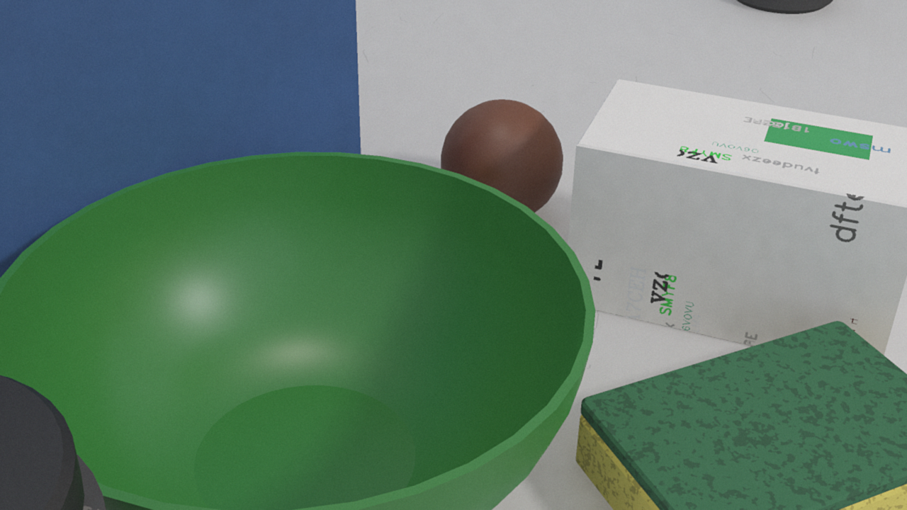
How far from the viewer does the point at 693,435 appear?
0.370m

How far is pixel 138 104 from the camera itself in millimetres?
403

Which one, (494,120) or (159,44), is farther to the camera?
(494,120)

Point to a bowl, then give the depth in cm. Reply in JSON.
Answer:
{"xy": [302, 336], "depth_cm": 43.9}

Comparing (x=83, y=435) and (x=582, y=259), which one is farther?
(x=582, y=259)

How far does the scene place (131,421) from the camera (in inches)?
15.52

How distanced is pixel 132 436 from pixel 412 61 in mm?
357

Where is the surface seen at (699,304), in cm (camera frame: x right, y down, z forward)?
(9.9, 2.0, 45.6)

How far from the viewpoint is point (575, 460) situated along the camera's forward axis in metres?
0.401

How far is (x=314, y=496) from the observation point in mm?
379

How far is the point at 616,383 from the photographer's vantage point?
437 millimetres

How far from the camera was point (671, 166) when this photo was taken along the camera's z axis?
0.428m

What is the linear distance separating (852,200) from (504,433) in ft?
0.500

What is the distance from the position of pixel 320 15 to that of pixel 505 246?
11.9 centimetres

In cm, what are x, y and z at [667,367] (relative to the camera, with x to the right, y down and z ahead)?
(8.4, 4.4, 44.6)

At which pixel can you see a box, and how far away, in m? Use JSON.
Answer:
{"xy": [740, 215], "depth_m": 0.429}

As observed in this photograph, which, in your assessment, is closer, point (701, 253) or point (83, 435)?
point (83, 435)

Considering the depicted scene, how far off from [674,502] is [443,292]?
12.7cm

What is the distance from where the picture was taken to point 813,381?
0.394 metres
